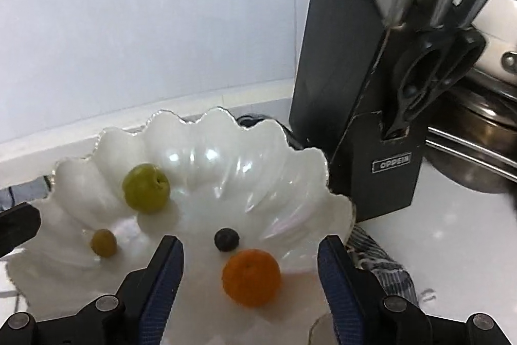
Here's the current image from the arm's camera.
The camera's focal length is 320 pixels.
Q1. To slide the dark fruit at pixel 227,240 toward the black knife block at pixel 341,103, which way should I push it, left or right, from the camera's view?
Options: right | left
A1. right

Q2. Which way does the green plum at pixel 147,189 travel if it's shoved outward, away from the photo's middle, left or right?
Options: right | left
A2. left

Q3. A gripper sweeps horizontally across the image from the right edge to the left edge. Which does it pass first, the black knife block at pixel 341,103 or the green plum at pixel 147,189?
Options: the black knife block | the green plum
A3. the black knife block

